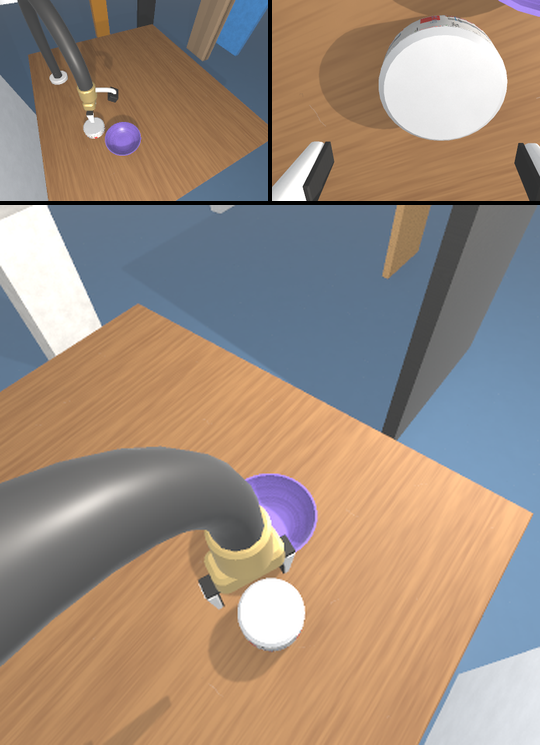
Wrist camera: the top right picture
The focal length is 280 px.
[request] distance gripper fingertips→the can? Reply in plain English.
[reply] 7.7 centimeters away.
